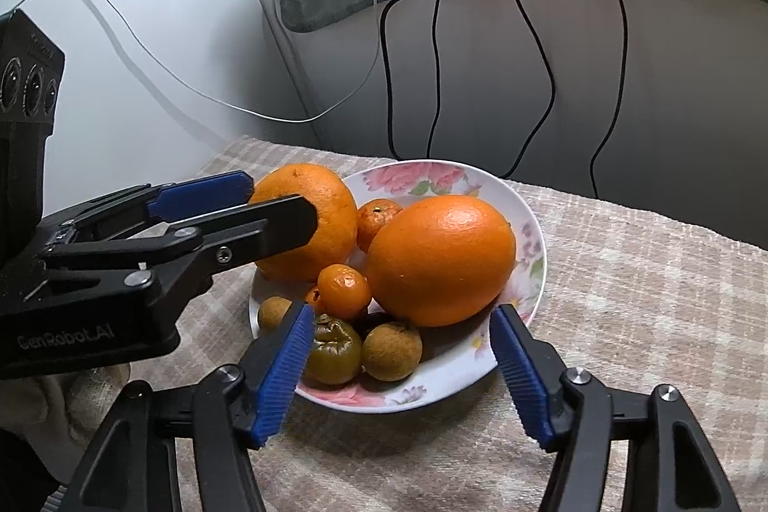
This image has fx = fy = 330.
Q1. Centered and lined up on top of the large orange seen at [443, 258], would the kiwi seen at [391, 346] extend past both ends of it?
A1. No.

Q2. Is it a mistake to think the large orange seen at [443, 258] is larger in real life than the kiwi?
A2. No.

